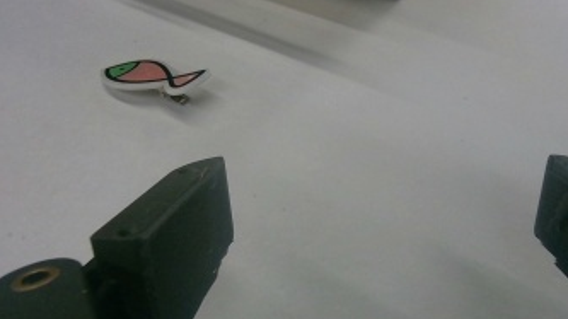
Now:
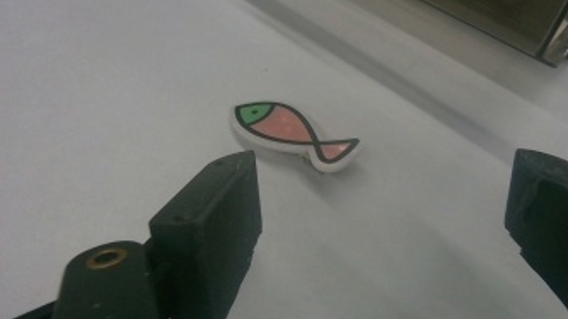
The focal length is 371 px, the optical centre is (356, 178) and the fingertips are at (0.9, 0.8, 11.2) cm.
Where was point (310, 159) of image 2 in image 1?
[164, 90]
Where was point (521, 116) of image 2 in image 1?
[356, 43]
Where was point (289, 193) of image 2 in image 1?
[152, 123]
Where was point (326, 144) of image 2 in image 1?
[178, 77]
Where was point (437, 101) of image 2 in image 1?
[285, 42]
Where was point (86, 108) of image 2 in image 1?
out of view
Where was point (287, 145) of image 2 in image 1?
[146, 84]
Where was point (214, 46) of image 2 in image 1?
[87, 29]
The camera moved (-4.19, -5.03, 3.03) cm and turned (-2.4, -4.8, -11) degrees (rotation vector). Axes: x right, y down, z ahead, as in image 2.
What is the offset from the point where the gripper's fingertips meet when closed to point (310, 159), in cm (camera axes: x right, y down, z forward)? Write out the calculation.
Same point in image 1: (164, 90)
Lens distortion: small
With the camera's turn undone = (164, 90) rotated by (2.4, 4.8, 11) degrees = (221, 46)
Shift in y = 46 − 159 = -113 px
Pixels from centre = 46 − 178 = -132 px
Depth = (focal length × move down − pixels from centre × move ahead) / shift = (371 × (-5.03) − (-132) × 3.03) / (-113) = (-1866.13 − (-399.96)) / (-113) = -1466.17 / (-113) = 13.0 cm
Right of the camera = (x − centre x) × depth / focal length = (310 − 356) × 13.0 / 371 = -1.6 cm
Down from the camera = (y − centre y) × depth / focal length = (159 − 178) × 13.0 / 371 = -0.7 cm
From the fingertips = (right, down, depth) − fingertips = (-1.6, -0.7, 13.0) − (0.9, 0.8, 11.2) = (-2.5, -1.5, 1.8) cm
Between the fingers? no
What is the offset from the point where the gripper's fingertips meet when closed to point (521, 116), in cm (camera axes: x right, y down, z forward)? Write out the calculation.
Same point in image 1: (356, 43)
Lens distortion: small
With the camera's turn undone = (356, 43) rotated by (2.4, 4.8, 11) degrees = (415, 30)
Shift in x = 415 − 521 = -106 px
Pixels from centre = 415 − 356 = 59 px
Depth = (focal length × move right − pixels from centre × move ahead) / shift = (371 × (-4.19) − 59 × 3.03) / (-106) = (-1554.49 − 178.77) / (-106) = -1733.26 / (-106) = 16.4 cm
Right of the camera = (x − centre x) × depth / focal length = (521 − 356) × 16.4 / 371 = 7.3 cm
Down from the camera = (y − centre y) × depth / focal length = (116 − 178) × 16.4 / 371 = -2.7 cm
From the fingertips = (right, down, depth) − fingertips = (7.3, -2.7, 16.4) − (0.9, 0.8, 11.2) = (6.4, -3.5, 5.2) cm
Between the fingers? no
